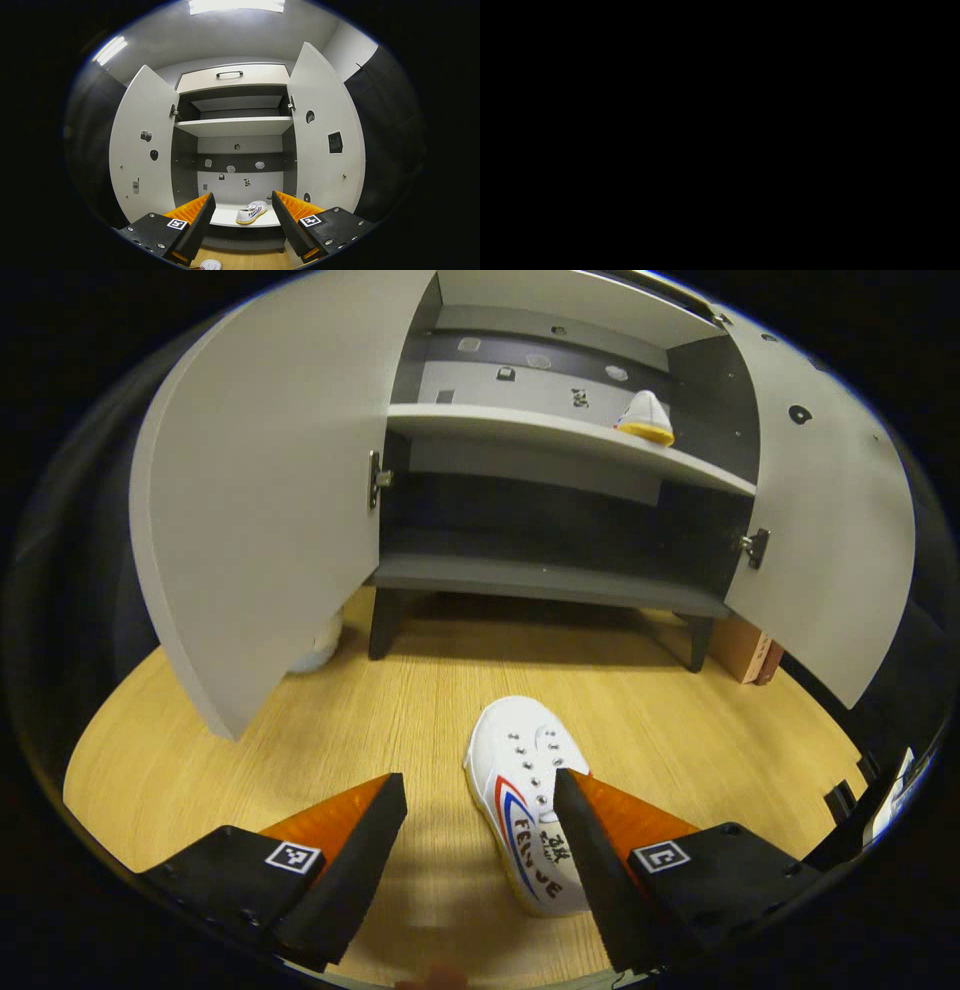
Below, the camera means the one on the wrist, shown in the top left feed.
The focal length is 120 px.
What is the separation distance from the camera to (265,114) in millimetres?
741

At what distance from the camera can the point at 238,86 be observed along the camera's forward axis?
1.634 ft

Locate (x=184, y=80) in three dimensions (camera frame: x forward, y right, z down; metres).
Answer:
(0.531, -0.306, -0.356)

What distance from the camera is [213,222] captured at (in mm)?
402

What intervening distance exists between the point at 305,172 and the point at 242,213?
0.299 meters

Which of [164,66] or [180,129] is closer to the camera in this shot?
[180,129]

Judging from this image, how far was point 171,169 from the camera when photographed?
0.443m

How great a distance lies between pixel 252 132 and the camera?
26.66 inches

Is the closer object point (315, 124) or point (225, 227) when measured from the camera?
point (315, 124)

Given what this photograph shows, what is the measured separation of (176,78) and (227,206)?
92.52 inches

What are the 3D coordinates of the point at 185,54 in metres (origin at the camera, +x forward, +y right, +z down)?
(1.589, -1.057, -1.829)

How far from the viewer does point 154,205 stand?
0.889ft

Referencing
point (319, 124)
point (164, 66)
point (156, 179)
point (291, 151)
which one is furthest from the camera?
point (164, 66)

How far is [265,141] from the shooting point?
767 mm

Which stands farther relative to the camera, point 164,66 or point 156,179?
point 164,66

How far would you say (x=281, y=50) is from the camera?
155.2 centimetres

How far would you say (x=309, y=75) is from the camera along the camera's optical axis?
249 millimetres

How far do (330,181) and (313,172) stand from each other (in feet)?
0.292

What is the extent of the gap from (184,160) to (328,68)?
701mm

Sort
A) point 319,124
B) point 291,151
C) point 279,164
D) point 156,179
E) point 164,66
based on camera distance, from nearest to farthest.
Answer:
point 319,124 < point 156,179 < point 291,151 < point 279,164 < point 164,66

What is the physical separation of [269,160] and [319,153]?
514 mm

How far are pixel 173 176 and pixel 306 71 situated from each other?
663 millimetres

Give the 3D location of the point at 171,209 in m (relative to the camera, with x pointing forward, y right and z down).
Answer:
(0.367, -0.297, 0.350)
